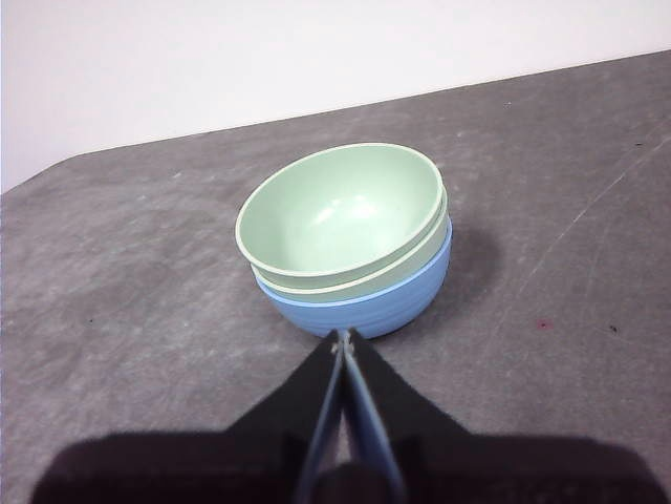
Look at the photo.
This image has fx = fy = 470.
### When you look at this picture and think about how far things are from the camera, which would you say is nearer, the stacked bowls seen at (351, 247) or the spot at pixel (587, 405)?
spot at pixel (587, 405)

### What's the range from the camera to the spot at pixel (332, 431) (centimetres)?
10.9

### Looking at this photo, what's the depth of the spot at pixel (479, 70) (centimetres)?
68.6

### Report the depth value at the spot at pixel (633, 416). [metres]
0.227

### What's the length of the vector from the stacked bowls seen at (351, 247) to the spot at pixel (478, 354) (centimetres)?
14.1

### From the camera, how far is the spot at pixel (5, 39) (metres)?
0.834

